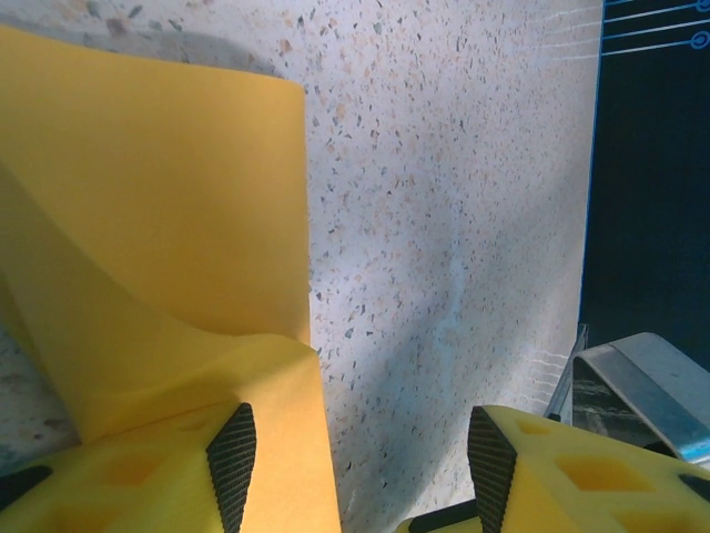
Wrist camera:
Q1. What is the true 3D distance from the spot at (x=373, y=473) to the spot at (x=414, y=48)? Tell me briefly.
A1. My estimate is 15.6 centimetres.

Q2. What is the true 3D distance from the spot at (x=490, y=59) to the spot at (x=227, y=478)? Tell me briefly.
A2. My estimate is 21.3 centimetres.

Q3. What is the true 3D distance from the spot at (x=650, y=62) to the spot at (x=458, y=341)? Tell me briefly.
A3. My estimate is 49.5 centimetres.

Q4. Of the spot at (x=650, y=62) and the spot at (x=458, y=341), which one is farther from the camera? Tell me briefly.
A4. The farther one is the spot at (x=650, y=62).

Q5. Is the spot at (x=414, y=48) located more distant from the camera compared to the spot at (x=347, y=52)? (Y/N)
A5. Y

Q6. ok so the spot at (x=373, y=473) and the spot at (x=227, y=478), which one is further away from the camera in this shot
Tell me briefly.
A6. Looks like the spot at (x=373, y=473).

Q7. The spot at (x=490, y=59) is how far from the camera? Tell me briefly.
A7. It's about 21.1 centimetres away.

